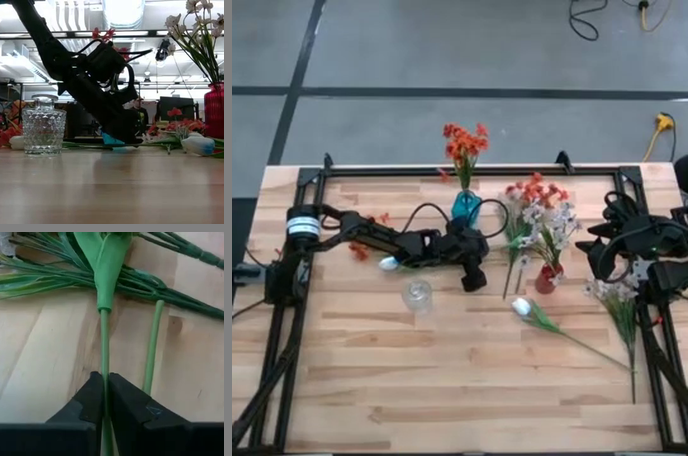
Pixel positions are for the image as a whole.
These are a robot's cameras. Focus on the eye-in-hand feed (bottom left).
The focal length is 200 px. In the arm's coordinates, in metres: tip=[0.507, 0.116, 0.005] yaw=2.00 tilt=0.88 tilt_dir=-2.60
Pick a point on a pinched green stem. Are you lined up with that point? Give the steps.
Pinched green stem: at (104, 344)
Spot straight below the gripper: (106, 383)
Gap right in the picture ≈ 0.001 m
Gap up in the picture ≈ 0.018 m
Picture right, in the arm's axes = (cos(yaw), sin(yaw)) = (cos(2.00), sin(2.00)) = (-0.416, 0.909)
Picture up, in the arm's axes = (-sin(yaw), cos(yaw)) = (-0.909, -0.416)
Move = gap right * picture right + gap up * picture up = 0.001 * (-0.416, 0.909) + 0.018 * (-0.909, -0.416) = (-0.017, -0.007) m
Goal = tip + move = (0.507, 0.116) + (-0.017, -0.007) = (0.490, 0.109) m
Length of the move = sqrt((-0.017)^2 + (-0.007)^2) = 0.018 m
Lined up (within 0.02 m)? 0.018 < 0.02, so yes
